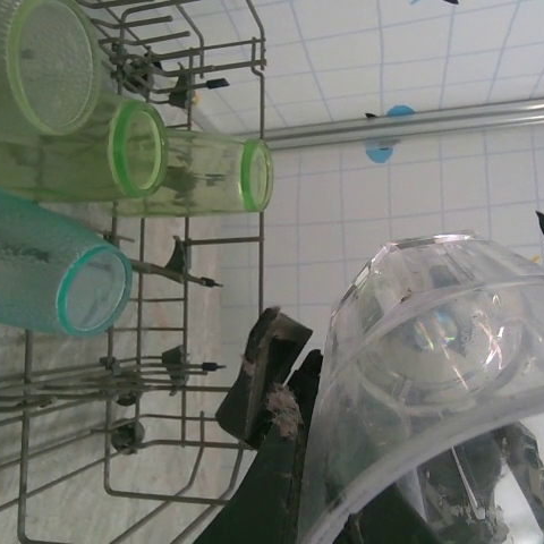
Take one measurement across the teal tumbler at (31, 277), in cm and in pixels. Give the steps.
Physical size: about 6.5 cm
Edges: (20, 326), (46, 211)
Apparent size = sqrt((46 - 20)^2 + (326 - 211)^2) = 118 px
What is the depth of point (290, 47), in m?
0.57
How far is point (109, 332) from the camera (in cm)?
42.5
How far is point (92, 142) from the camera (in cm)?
26.1
